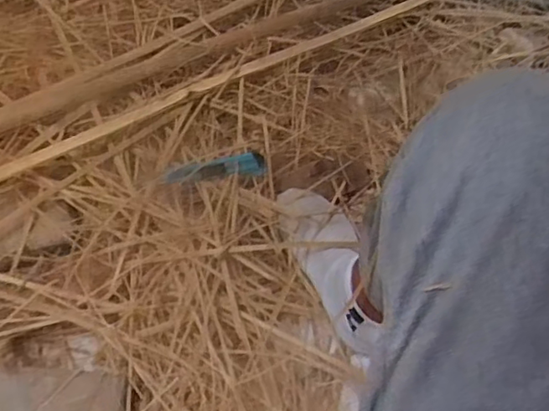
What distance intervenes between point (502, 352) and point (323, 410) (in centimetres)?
42.7

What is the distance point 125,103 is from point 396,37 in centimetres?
45.0

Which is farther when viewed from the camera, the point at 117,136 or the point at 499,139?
the point at 117,136

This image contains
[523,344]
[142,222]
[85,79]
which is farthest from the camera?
[85,79]

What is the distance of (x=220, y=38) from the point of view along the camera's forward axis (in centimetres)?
94.4

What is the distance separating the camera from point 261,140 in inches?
34.35

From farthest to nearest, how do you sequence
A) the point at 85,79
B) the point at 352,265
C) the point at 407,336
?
the point at 85,79, the point at 352,265, the point at 407,336

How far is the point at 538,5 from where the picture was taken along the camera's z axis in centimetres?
97.6

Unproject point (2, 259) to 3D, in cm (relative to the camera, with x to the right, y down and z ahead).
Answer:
(-37.4, 7.3, 82.5)

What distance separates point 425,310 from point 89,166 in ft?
1.953

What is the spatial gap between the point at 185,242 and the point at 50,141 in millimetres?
274

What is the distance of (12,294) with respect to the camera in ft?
2.603

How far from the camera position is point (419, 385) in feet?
1.305

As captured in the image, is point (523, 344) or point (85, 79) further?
point (85, 79)

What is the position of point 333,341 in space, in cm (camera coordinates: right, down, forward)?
(7.8, 18.0, 80.0)

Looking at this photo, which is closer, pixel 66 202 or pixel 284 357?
pixel 284 357

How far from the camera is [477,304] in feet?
1.260

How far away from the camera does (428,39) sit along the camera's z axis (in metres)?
0.978

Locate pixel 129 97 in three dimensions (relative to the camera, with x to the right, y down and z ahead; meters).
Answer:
(-0.221, -0.165, 0.908)

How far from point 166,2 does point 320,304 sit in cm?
56.3

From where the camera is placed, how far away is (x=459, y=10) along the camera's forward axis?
1000 mm

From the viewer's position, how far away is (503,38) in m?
0.952

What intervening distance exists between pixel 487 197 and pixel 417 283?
0.245 ft
